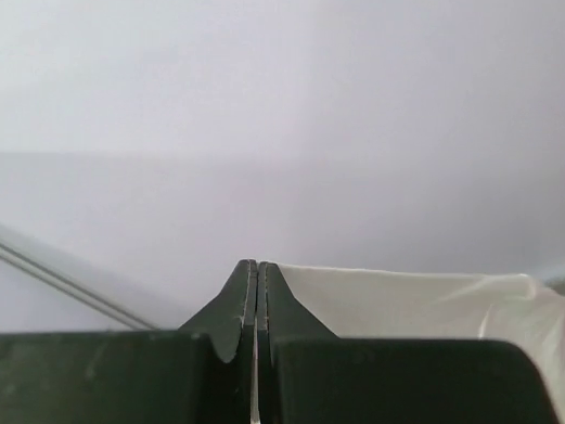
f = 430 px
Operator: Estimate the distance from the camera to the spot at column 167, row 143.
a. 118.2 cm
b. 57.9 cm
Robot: b.
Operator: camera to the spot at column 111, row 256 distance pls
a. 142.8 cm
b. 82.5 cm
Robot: b.
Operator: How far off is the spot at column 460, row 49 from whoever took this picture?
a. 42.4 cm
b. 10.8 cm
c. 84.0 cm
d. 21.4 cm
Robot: a.
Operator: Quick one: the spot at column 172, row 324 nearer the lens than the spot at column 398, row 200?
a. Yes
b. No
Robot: b.
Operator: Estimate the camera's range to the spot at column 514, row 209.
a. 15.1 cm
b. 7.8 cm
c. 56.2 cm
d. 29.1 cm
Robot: c.
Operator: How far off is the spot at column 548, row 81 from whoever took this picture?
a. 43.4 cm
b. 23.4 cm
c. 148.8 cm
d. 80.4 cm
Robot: a.
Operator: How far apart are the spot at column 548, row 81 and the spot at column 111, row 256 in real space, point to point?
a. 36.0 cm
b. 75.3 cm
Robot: b.
